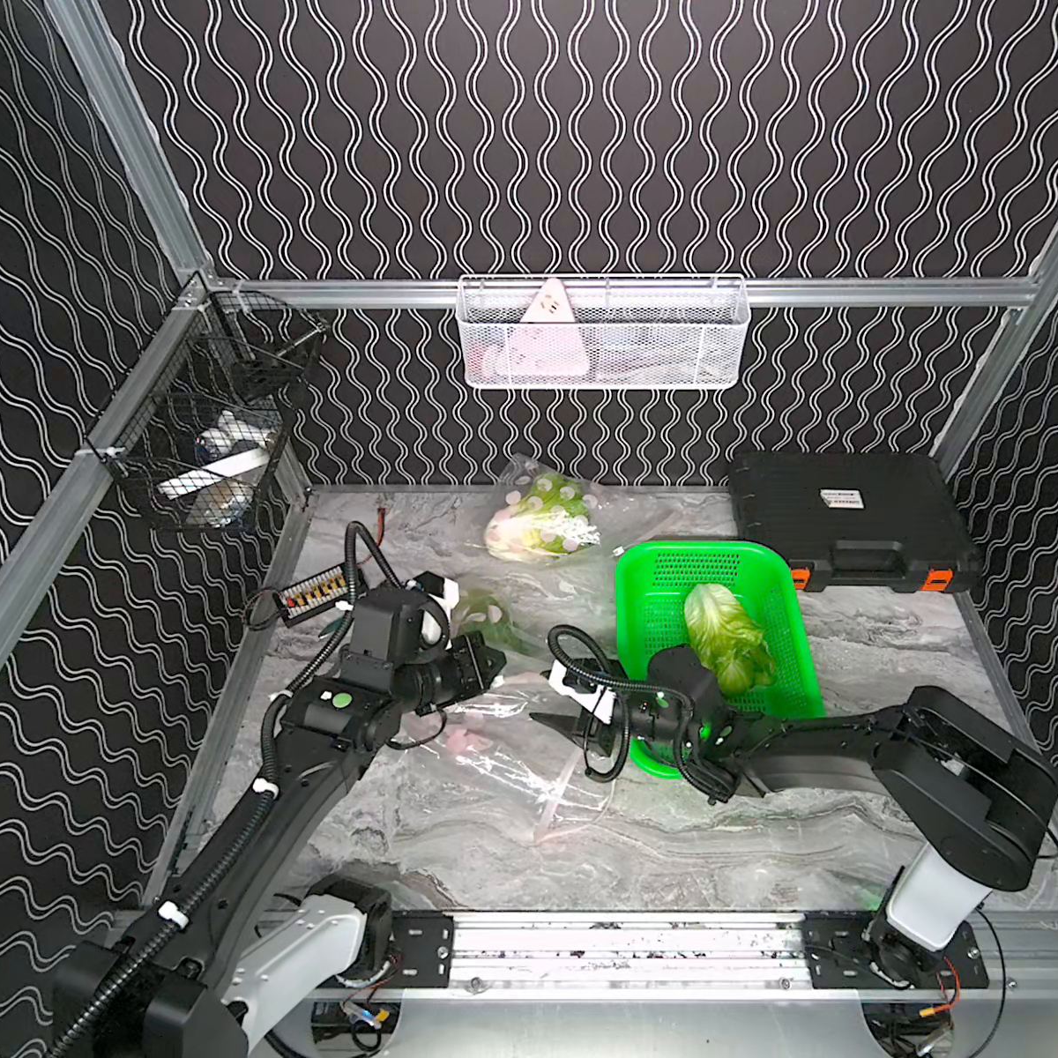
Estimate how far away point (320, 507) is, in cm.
121.8
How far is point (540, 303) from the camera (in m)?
0.90
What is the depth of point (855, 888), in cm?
81.1
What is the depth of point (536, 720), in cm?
79.2
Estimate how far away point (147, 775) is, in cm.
84.7
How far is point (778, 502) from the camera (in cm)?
112.5
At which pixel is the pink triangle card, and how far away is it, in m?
(547, 341), 0.881 m
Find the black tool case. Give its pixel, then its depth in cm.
(841, 521), 110.4 cm
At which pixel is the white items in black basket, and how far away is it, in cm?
(231, 455), 76.5 cm
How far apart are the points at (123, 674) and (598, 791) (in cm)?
60.9
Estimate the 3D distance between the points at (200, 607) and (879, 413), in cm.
114.0
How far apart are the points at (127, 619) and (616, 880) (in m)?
0.68
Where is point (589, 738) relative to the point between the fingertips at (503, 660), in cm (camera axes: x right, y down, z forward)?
10.3, 7.7, -6.1
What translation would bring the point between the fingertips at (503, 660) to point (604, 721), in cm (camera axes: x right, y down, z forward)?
11.9, 5.9, -6.1
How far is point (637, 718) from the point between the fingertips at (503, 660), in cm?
17.6
